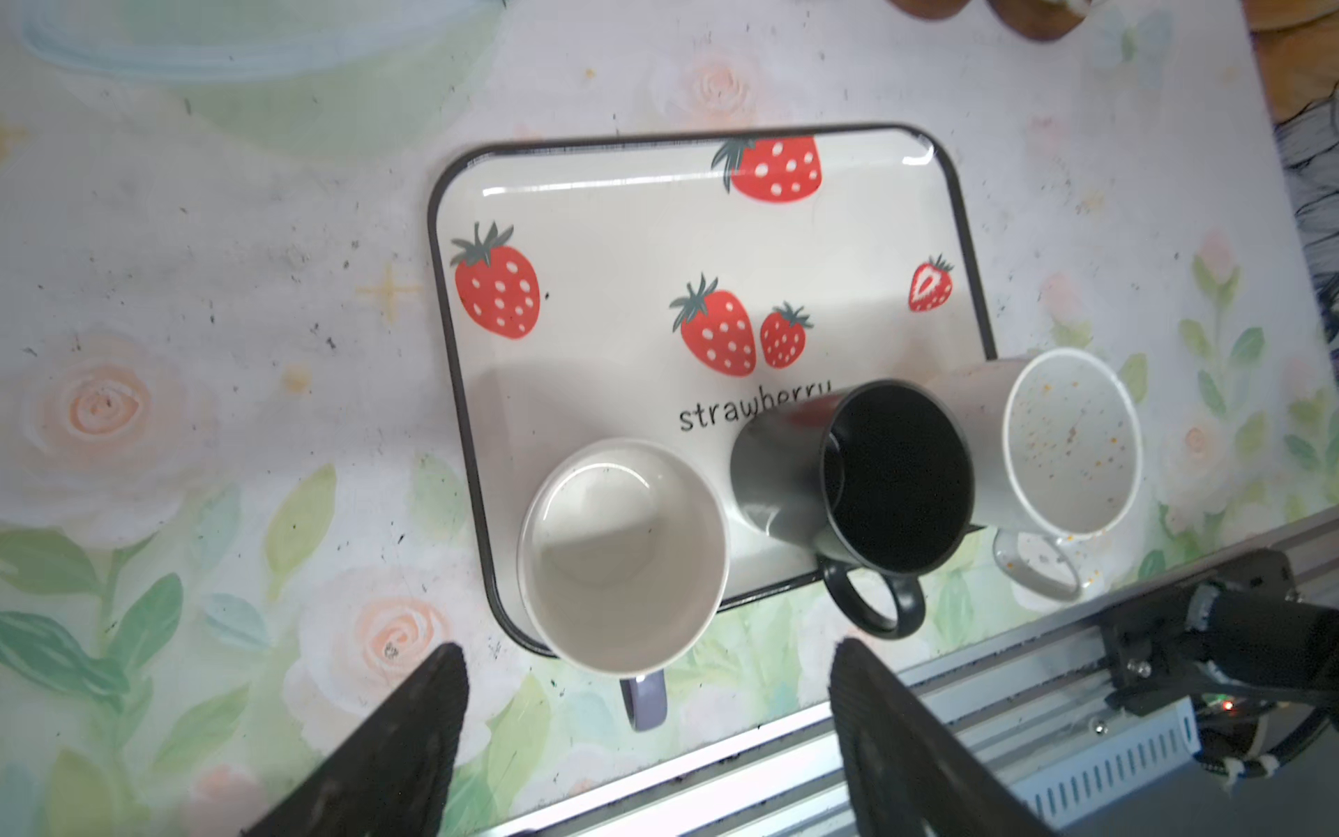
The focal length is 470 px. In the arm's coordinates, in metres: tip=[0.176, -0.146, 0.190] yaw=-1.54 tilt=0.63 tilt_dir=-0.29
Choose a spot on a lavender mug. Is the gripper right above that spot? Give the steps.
Lavender mug: at (623, 559)
Where the gripper would land: (579, 544)
Offset right in the image ≈ 0.025 m
Offset up in the image ≈ -0.009 m
Image right, in the arm's axes = (cos(yaw), sin(yaw)) = (cos(-1.54), sin(-1.54)) = (0.031, -1.000)
Image up, in the arm's axes = (-sin(yaw), cos(yaw)) = (1.000, 0.031)
Move = offset right × image right + offset up × image up = 0.025 × (0.031, -1.000) + (-0.009) × (1.000, 0.031) = (-0.008, -0.025) m
Goal = tip + move = (0.176, -0.146) + (-0.008, -0.025) = (0.168, -0.171) m
Length of the move = √((-0.008)² + (-0.025)²) = 0.026 m
Lined up (within 0.02 m)? 0.026 ≥ 0.02, so no
